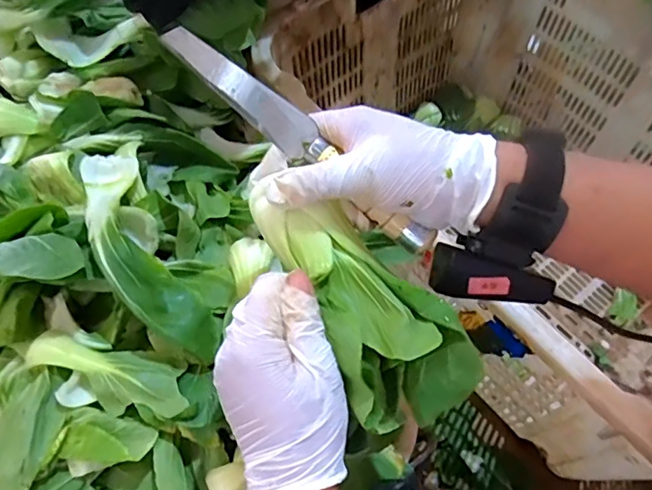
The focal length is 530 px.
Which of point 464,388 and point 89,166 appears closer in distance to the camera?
point 464,388

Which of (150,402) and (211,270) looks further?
(211,270)

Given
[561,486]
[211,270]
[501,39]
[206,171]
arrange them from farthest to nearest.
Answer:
[501,39]
[561,486]
[206,171]
[211,270]

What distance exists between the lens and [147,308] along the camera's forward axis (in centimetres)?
36.2

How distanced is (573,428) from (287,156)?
0.435m

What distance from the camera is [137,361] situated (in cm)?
37.1

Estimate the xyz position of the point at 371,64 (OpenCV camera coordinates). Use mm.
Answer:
(71, -281, 824)

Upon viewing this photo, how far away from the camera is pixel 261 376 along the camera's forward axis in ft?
0.874

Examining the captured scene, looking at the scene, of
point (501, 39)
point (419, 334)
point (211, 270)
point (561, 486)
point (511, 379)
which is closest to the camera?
point (419, 334)

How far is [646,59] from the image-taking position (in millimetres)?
704

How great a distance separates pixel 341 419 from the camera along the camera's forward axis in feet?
0.912

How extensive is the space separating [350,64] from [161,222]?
18.54 inches

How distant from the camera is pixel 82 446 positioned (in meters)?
0.344

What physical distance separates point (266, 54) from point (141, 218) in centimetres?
28.9

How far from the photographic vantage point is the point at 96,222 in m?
0.381

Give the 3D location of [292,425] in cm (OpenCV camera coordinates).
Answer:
(-1.7, 9.0, 26.4)

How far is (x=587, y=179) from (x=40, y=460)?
368 millimetres

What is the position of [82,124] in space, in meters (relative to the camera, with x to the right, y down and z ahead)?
(-0.212, -0.104, 0.461)

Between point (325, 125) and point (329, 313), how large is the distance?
0.367 feet

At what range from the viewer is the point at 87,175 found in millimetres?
418

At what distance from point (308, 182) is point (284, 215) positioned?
0.029 m

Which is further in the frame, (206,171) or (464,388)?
(206,171)

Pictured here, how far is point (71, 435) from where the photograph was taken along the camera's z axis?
34.2cm
